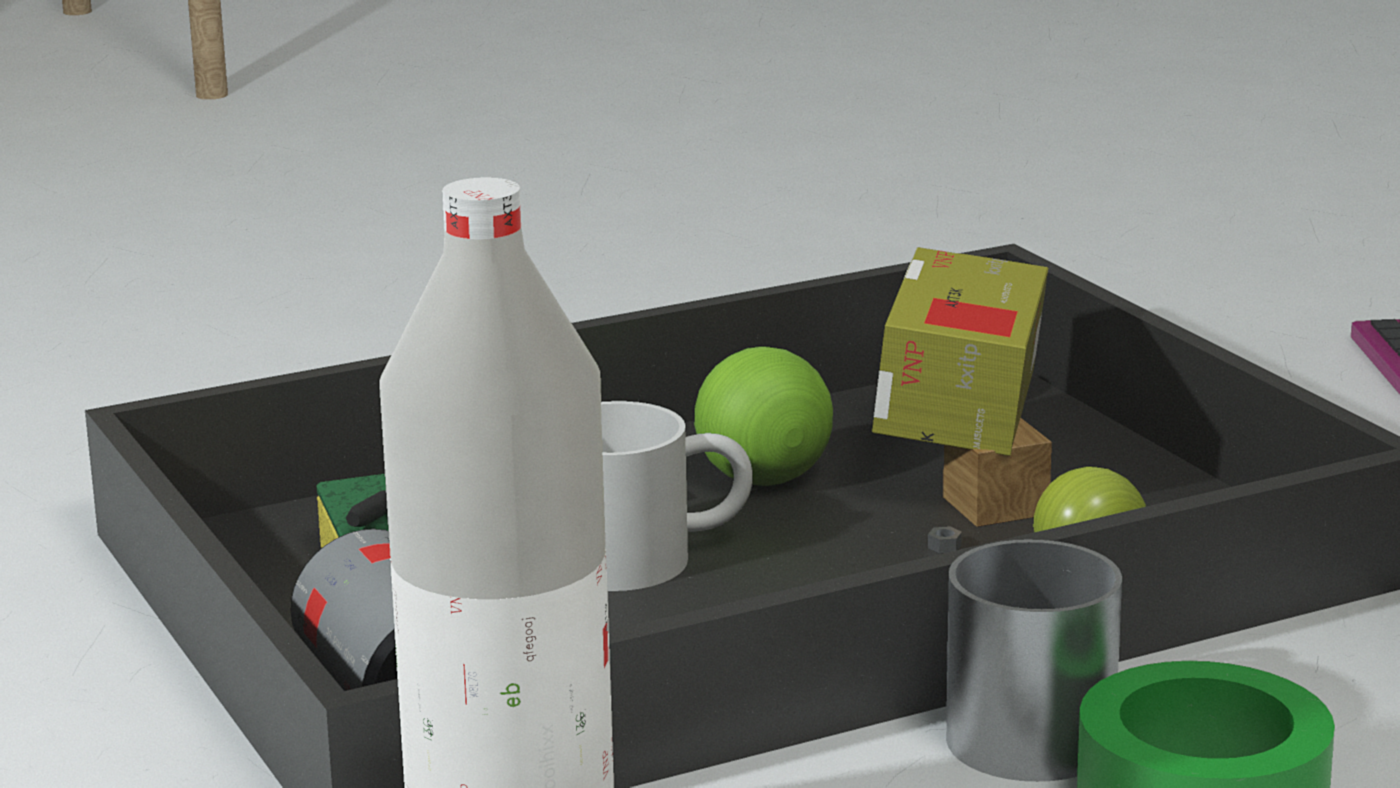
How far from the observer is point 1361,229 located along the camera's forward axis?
2020 millimetres

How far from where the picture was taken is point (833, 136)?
7.464 ft

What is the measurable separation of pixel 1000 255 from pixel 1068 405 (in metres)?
0.113

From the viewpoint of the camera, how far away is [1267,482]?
1394 millimetres

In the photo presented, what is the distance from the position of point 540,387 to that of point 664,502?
38.4 centimetres

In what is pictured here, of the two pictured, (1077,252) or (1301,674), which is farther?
(1077,252)

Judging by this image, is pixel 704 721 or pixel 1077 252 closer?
pixel 704 721

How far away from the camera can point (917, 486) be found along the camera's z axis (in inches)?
62.23

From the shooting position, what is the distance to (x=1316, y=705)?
122.7 cm

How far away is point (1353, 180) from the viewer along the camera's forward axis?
2.134 metres

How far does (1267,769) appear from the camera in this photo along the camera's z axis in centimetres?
117.4

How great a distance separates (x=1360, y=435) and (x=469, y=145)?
0.998m

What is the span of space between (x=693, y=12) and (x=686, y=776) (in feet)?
4.991

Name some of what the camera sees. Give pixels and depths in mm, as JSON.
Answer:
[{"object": "mug", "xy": [1027, 654], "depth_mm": 1242}, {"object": "nut", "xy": [944, 539], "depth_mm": 1491}]

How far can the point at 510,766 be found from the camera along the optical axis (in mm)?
1121

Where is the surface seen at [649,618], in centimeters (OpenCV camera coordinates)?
(-2.6, 11.6, 142.5)

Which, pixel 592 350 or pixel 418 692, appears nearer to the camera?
pixel 418 692

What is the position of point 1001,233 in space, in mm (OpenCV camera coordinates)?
(221, -117, 2026)
